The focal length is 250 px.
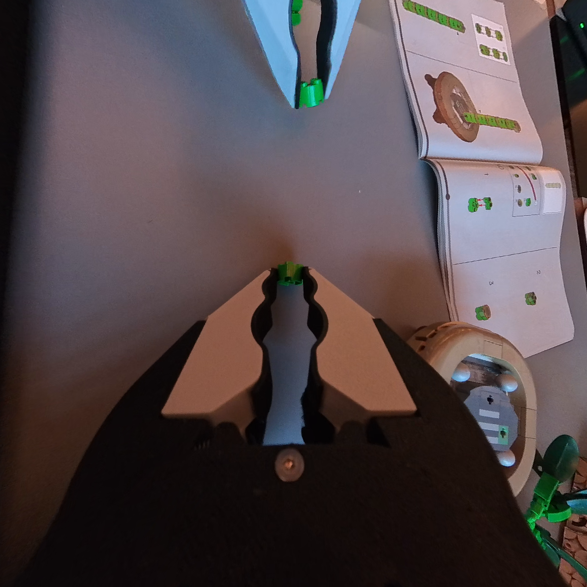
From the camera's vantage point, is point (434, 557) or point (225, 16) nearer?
point (434, 557)

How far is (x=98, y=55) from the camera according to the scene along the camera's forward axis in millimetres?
134

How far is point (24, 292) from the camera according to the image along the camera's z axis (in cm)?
11.3

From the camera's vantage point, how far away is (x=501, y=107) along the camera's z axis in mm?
258

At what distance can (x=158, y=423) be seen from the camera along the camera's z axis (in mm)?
61

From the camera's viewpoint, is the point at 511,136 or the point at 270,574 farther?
the point at 511,136

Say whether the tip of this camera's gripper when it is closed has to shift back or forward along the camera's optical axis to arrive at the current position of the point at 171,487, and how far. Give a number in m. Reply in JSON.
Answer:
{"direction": "back", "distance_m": 0.106}

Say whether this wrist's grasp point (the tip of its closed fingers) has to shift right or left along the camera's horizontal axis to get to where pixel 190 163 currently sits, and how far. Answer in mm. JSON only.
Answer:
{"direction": "left", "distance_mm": 59}

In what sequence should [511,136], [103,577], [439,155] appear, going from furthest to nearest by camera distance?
1. [511,136]
2. [439,155]
3. [103,577]

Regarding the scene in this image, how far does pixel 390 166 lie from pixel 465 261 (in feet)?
0.34

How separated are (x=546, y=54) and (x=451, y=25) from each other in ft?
0.57

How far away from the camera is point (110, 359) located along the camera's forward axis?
0.400 ft

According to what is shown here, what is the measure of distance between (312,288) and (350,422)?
0.221 feet

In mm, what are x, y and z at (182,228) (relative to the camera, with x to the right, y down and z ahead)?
(-63, -37, 140)

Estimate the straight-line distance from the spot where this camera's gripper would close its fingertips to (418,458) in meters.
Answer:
0.11

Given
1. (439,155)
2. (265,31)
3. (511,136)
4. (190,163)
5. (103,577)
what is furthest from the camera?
(511,136)

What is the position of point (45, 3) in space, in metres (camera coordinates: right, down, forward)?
(-0.128, -0.150, 0.127)

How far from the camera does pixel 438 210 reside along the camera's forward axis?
0.20 m

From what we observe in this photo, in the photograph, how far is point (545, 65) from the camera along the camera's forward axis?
305 millimetres

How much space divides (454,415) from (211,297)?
0.12 m

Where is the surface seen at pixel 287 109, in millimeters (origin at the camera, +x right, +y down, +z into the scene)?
(-4, -128, 172)

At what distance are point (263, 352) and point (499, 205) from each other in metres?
0.26

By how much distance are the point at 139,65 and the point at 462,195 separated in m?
0.24

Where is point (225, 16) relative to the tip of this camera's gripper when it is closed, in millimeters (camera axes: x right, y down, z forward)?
(-43, -169, 9)

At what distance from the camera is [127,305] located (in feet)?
0.42

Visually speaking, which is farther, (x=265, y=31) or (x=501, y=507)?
(x=265, y=31)

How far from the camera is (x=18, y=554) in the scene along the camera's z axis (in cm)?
10.3
